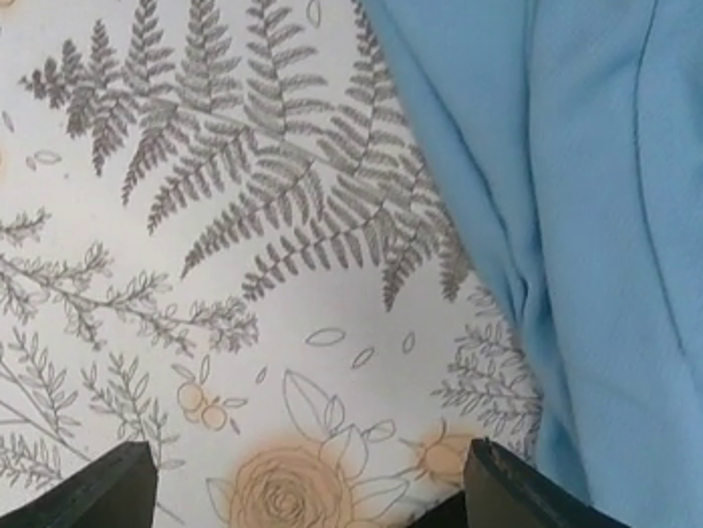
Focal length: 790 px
<question>Robot, how far are your fingertips from the light blue cloth @ 679,75? Measure in centimeters.</question>
<answer>14.1 cm, roughly.</answer>
